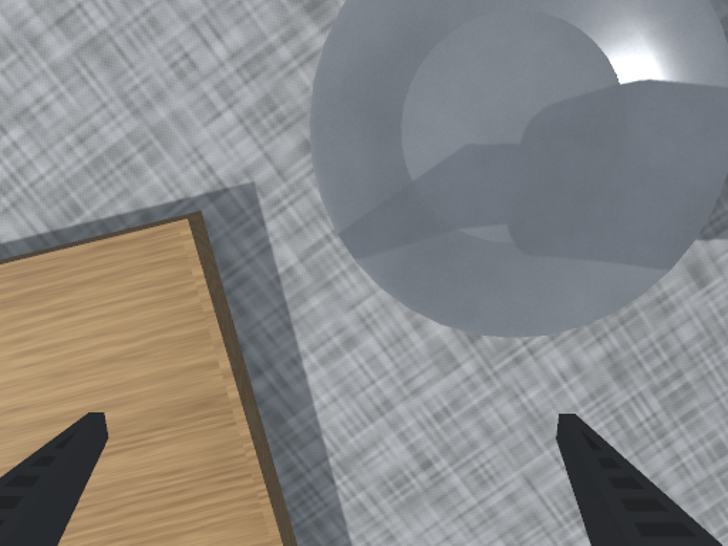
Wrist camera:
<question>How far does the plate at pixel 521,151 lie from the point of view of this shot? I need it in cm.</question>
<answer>25.5 cm.</answer>
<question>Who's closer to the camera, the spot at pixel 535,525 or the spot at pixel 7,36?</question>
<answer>The spot at pixel 7,36.</answer>
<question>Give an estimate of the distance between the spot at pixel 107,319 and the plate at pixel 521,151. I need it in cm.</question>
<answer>16.3 cm.</answer>
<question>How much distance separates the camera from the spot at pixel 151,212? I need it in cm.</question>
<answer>25.6 cm.</answer>
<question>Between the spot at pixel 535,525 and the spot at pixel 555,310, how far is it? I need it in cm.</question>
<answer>9.6 cm.</answer>
